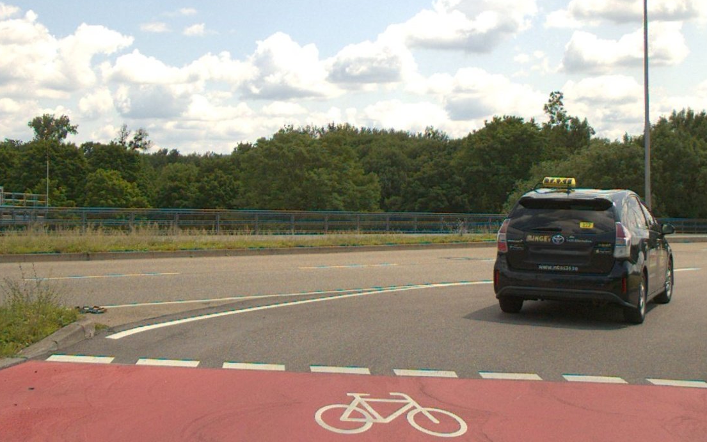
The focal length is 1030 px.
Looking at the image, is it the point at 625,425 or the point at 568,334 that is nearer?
the point at 625,425

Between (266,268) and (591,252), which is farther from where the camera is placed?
(266,268)

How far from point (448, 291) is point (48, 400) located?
9.13 m

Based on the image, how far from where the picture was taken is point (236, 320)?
11415 mm

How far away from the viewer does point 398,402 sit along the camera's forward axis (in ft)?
24.5

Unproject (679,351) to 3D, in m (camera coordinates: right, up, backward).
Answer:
(3.25, -1.23, -10.47)

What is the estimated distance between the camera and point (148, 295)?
44.8 feet

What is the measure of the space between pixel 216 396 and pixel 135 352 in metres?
1.86

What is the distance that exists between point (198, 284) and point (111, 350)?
21.0 feet

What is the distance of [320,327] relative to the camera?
10917mm

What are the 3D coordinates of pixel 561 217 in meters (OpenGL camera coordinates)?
(2.42, 0.04, -12.14)

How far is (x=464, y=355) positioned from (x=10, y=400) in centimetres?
422

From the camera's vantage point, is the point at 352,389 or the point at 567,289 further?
the point at 567,289

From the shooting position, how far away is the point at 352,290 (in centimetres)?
1520

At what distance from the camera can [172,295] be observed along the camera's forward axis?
13667 millimetres

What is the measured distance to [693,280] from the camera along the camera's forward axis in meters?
19.5

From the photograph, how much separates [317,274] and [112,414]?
11.5m

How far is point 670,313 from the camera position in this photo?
14.0 m

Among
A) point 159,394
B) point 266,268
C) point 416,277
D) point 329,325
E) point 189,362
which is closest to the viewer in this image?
point 159,394

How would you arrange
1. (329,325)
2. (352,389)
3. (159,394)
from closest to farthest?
(159,394), (352,389), (329,325)

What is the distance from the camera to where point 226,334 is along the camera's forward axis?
33.6 ft

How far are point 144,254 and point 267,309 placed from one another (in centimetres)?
935

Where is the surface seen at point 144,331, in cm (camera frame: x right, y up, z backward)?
(-203, -102, -1004)
